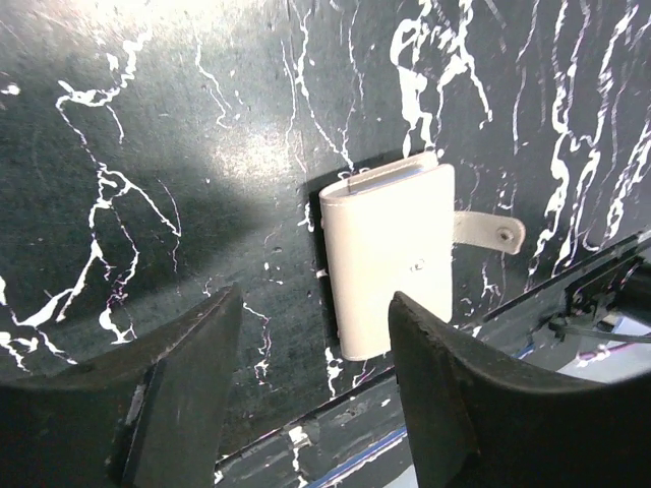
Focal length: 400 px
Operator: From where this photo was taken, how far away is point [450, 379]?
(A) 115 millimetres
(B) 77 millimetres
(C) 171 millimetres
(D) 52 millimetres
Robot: (B)
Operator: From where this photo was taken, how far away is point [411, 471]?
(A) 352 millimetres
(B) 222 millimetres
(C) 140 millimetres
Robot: (A)
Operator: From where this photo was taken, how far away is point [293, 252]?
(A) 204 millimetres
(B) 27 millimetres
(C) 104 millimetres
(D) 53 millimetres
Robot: (A)
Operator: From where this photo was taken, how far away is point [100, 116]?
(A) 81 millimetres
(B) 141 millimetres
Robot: (B)
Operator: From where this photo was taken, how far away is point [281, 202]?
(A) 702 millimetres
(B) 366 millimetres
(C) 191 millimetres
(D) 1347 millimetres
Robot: (C)
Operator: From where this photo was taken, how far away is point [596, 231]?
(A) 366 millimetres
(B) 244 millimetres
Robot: (A)
